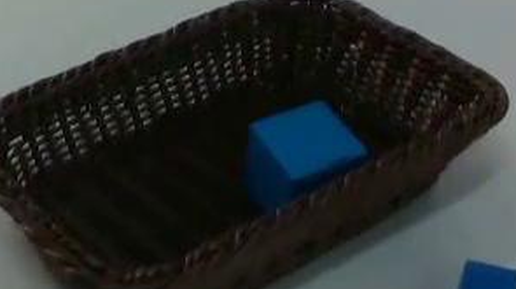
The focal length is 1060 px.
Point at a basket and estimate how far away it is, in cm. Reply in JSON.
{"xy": [114, 158], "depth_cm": 67.8}
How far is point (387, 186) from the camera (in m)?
0.593
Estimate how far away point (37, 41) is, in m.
0.816
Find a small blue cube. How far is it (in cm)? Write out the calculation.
Pixel: (301, 146)
Edges: (245, 177), (343, 124)
Span in pixels = √((343 − 245)² + (177 − 124)²) = 111 px
Physical span ≈ 6.5 cm
Distance = focal length × physical span / span in pixels = 1060 × 6.5 / 111 = 62.1 cm
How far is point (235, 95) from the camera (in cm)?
72.4
